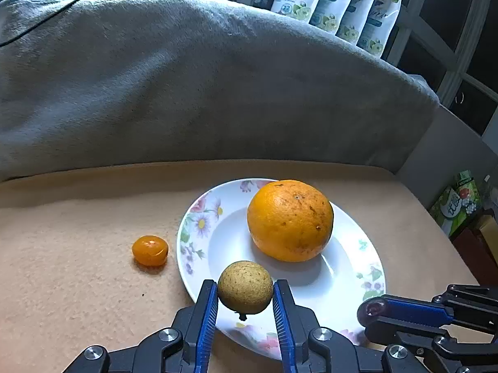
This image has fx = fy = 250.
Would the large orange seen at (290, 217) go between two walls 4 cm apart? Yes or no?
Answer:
No
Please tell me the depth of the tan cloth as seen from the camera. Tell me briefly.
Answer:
15.7 cm, roughly.
